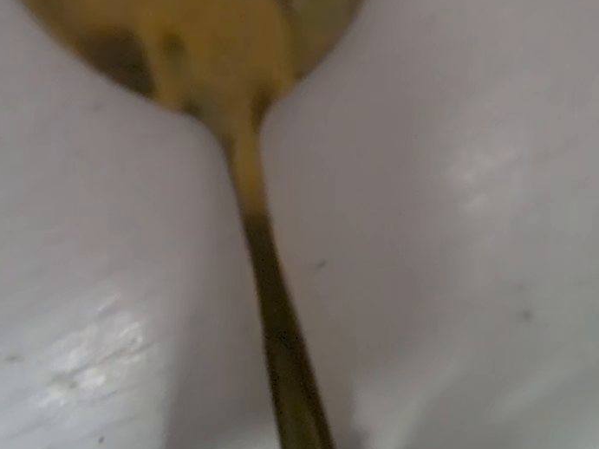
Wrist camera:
the spot at pixel (240,433) distance from lens:
8.5 cm
closer: the spot at pixel (298,26) or the spot at pixel (322,413):
The spot at pixel (298,26)
dist the spot at pixel (198,140) to the spot at pixel (298,348):
2.9 cm
distance from camera to the spot at pixel (42,190):
6.6 cm
depth of the spot at pixel (198,140):
6.4 cm
measured distance the spot at pixel (74,152) to the spot at pixel (42,190):
0.6 cm
depth of the spot at pixel (298,348):
7.7 cm
distance from camera to the spot at pixel (74,152):
6.4 cm
